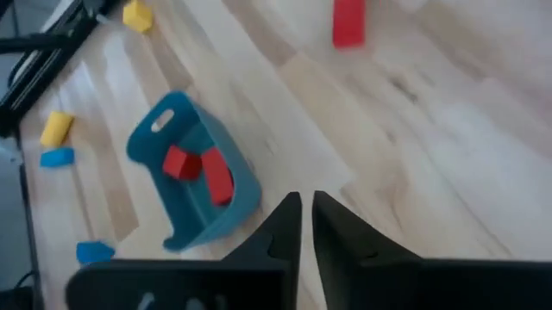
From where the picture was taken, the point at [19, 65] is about 24 inches away.
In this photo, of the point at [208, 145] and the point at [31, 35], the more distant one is the point at [31, 35].
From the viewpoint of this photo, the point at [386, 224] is 9 inches away.
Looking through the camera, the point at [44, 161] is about 19 inches away.
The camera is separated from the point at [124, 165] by 16 inches.
